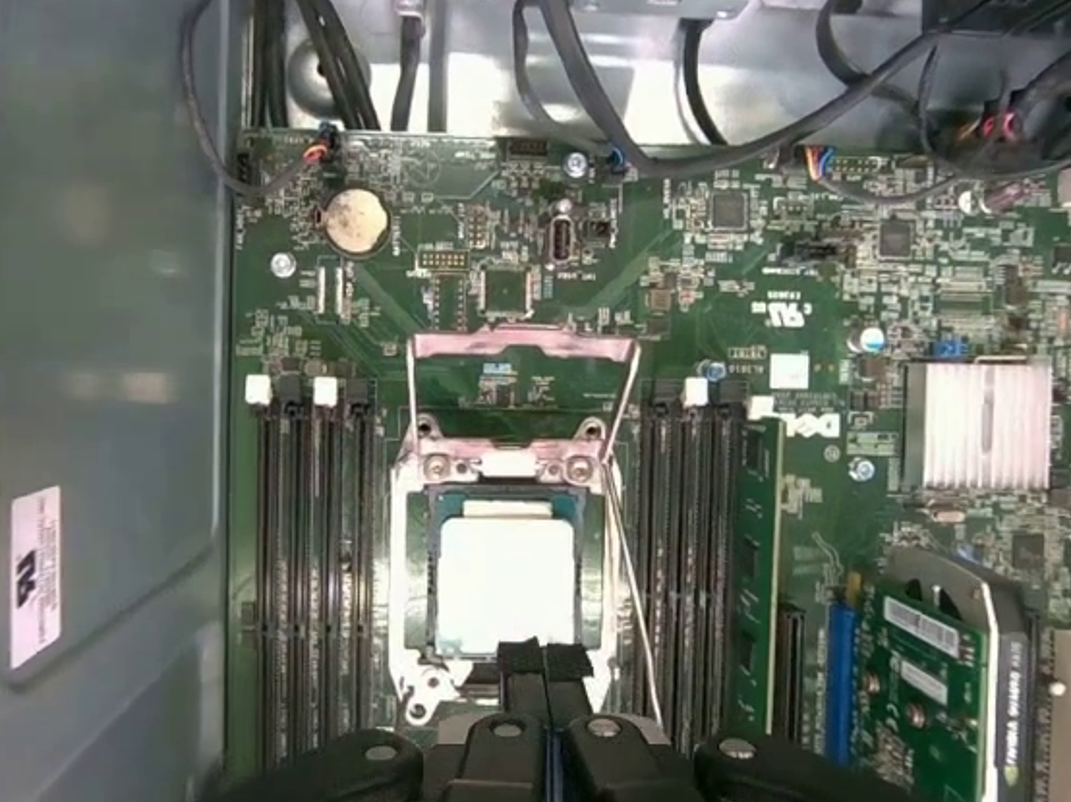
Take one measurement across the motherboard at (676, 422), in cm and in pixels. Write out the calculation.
Actual size ≈ 17.9 cm
Endpoints: (657, 706), (693, 181)
Size in the image = √((693 - 657)² + (706 - 181)²) = 526 px
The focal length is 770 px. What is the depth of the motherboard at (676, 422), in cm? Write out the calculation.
Depth = focal length × actual size / size in the image = 770 × 17.9 / 526 = 26.2 cm
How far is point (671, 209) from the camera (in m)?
0.258
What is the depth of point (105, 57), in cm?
16.3
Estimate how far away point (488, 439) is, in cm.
25.6
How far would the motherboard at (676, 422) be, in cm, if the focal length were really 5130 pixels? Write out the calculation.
Depth = focal length × actual size / size in the image = 5130 × 17.9 / 526 = 174.6 cm
